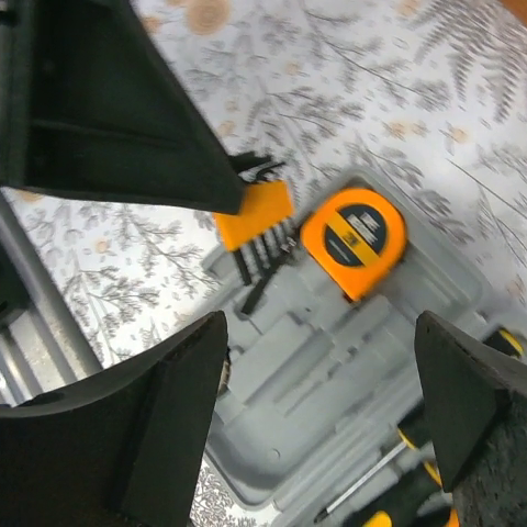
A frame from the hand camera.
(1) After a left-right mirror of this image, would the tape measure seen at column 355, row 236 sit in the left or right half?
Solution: left
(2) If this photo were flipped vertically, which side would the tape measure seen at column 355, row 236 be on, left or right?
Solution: right
